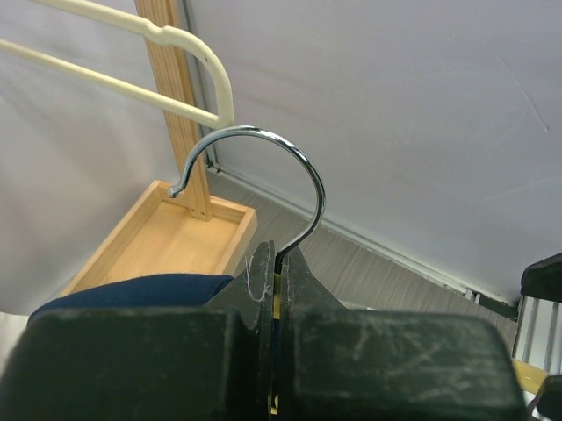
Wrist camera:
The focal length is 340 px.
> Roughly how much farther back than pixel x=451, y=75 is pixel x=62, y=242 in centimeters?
16.6 cm.
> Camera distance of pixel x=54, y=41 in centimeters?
46.5 cm.
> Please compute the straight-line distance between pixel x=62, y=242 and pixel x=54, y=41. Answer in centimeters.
33.3 cm.
